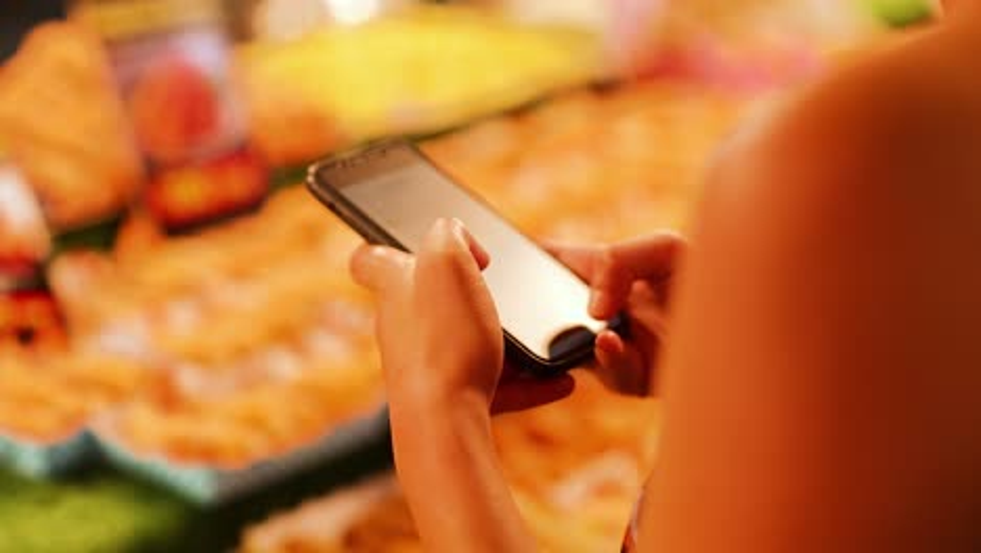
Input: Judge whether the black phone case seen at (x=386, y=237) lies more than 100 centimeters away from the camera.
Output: no
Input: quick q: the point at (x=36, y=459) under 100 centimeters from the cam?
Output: yes
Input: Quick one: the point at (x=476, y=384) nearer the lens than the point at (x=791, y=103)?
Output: no
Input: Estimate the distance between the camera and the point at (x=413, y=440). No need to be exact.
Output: approx. 55 centimeters
